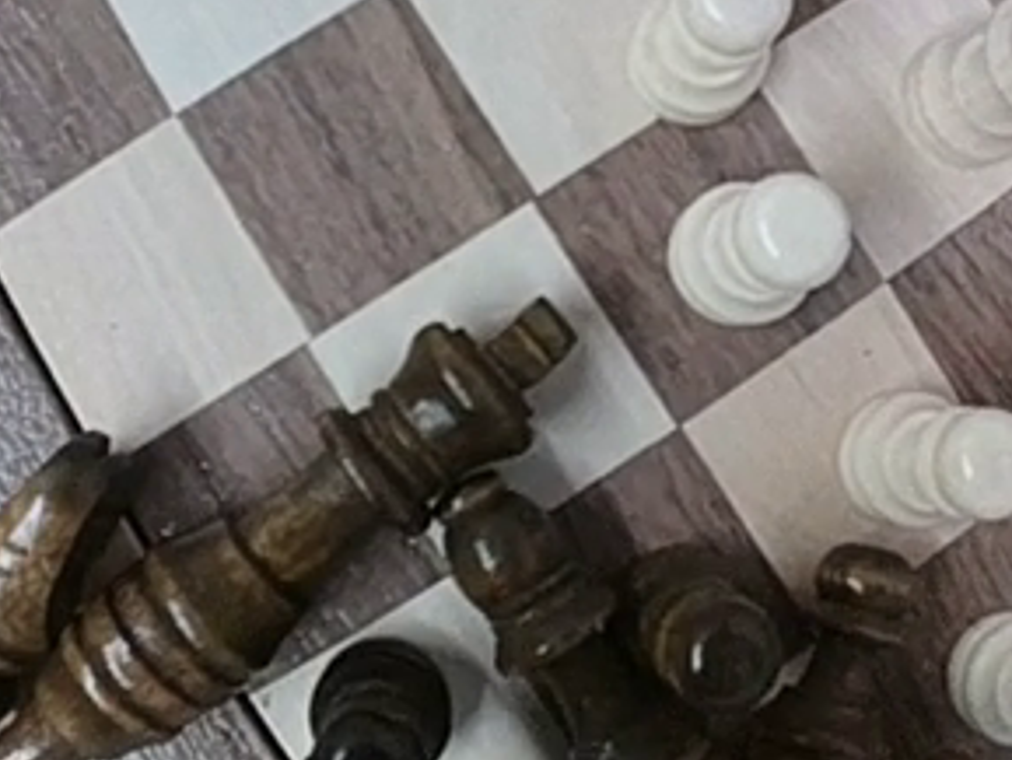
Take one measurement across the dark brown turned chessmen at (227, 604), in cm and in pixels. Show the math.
True size ≈ 1.5 cm
Edge pixels: (176, 541), (271, 658)
Size in pixels = √((271 − 176)² + (658 − 541)²) = 151 px
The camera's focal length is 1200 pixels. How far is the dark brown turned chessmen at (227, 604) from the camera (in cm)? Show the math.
Distance = focal length × true size / size in pixels = 1200 × 1.5 / 151 = 11.9 cm
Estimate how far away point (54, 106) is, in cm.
13.8
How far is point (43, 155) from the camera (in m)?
0.137
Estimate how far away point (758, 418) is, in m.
0.132
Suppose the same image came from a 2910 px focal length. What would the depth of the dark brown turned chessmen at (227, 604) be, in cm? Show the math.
Distance = focal length × true size / size in pixels = 2910 × 1.5 / 151 = 28.9 cm
